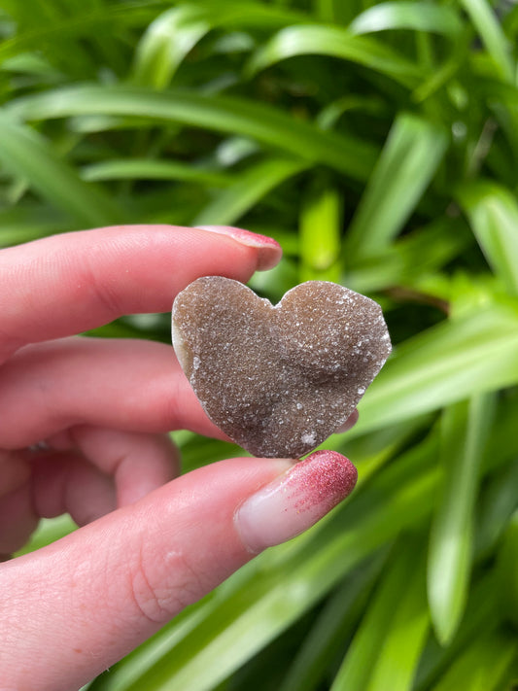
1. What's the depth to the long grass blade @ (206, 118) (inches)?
Around 18.4 inches
